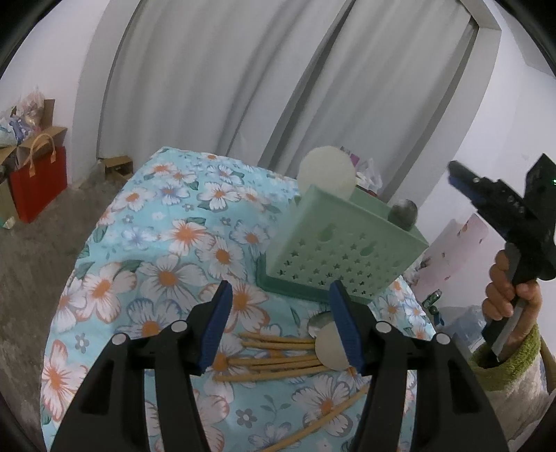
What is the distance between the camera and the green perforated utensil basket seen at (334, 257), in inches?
9.1
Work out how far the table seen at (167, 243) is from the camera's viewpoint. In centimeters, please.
22.1
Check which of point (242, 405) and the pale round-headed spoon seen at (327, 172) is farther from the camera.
pale round-headed spoon seen at (327, 172)
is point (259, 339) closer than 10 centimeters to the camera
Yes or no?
no
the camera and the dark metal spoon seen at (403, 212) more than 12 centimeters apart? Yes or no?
yes
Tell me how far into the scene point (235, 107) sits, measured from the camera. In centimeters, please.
102.4
